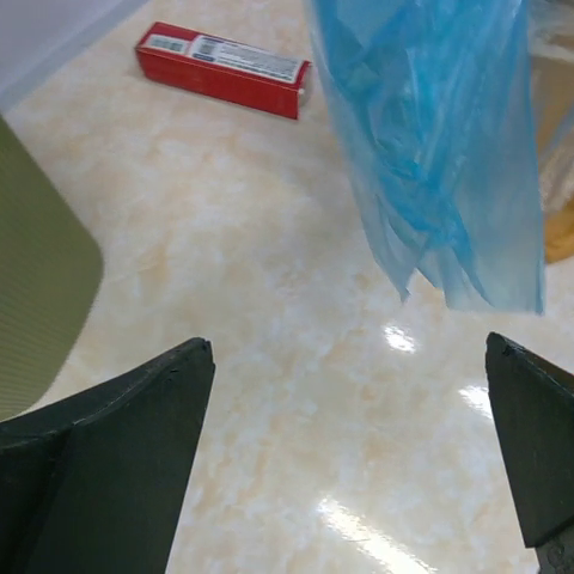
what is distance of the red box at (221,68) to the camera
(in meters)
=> Maybe 0.495 m.
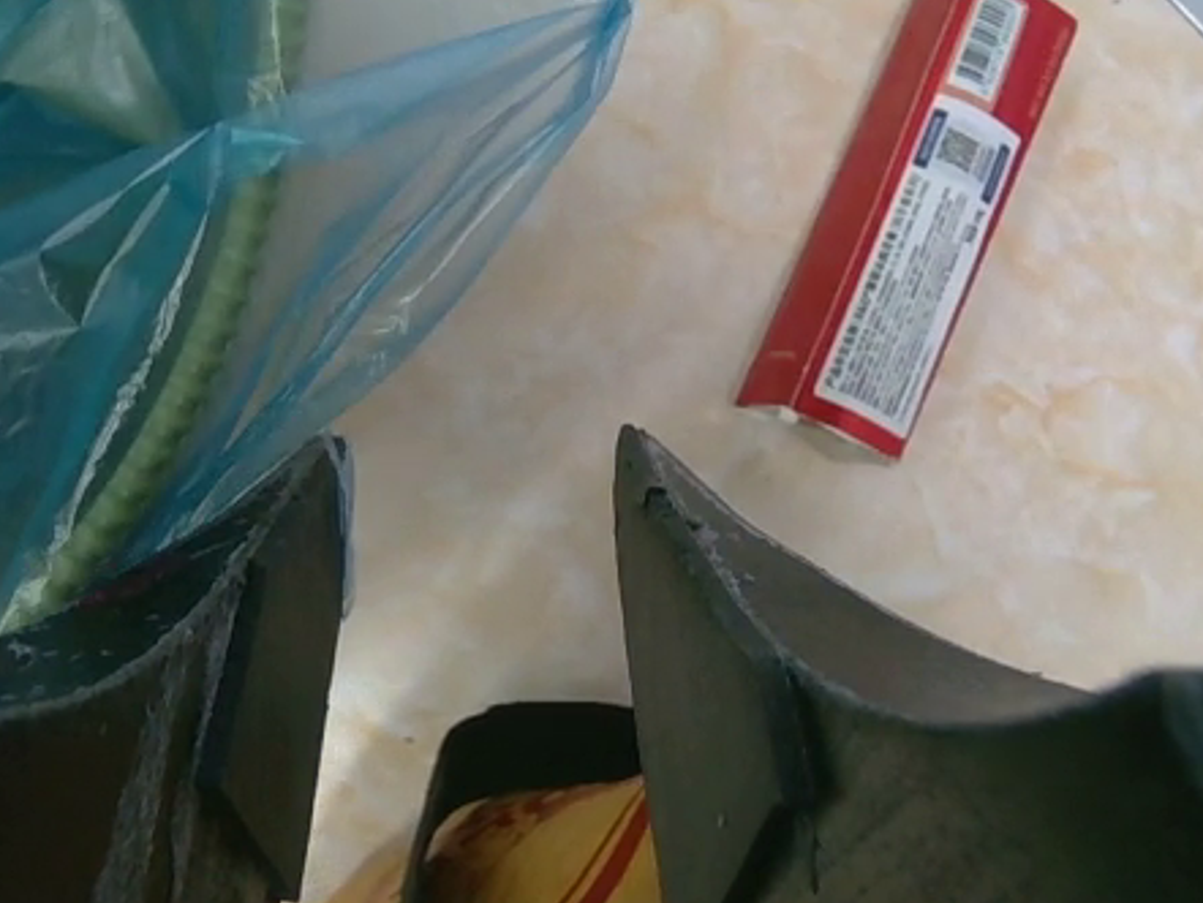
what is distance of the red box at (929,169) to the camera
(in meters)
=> Maybe 0.372 m.
